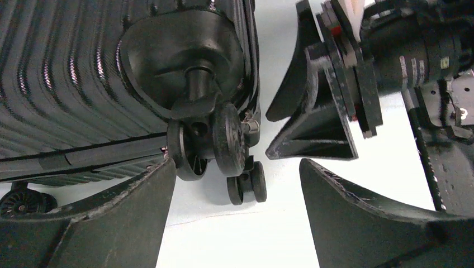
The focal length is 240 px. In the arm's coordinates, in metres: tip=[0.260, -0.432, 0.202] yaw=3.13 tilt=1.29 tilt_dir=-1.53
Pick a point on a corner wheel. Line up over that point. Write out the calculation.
Corner wheel: at (215, 142)
Spot straight below the gripper: (235, 163)
Gap right in the picture ~ -0.010 m
Gap up in the picture ~ 0.011 m
Picture right, in the arm's axes = (cos(yaw), sin(yaw)) = (cos(3.13), sin(3.13)) = (-1.000, 0.012)
Picture up, in the arm's axes = (-sin(yaw), cos(yaw)) = (-0.012, -1.000)
Move = gap right * picture right + gap up * picture up = -0.010 * (-1.000, 0.012) + 0.011 * (-0.012, -1.000) = (0.010, -0.011) m
Goal = tip + move = (0.260, -0.432) + (0.010, -0.011) = (0.270, -0.443) m
Length of the move = sqrt(0.010**2 + (-0.011)**2) = 0.015 m
Lined up before moving (within 0.02 m)? 0.015 < 0.02, so yes
